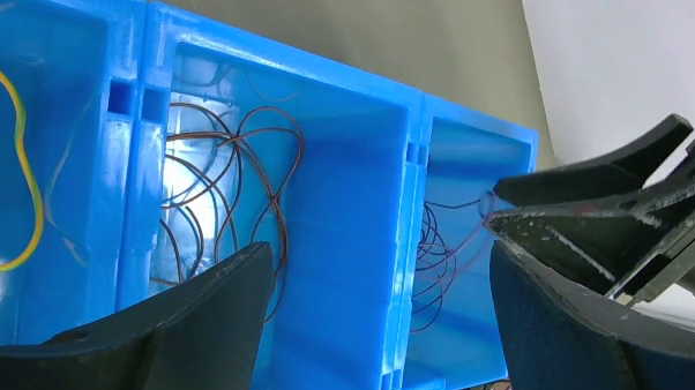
**Question:** Please report the distance between the fingertips and the cropped blue plastic bin @ (x=71, y=27).
**Answer:** 12.9 cm

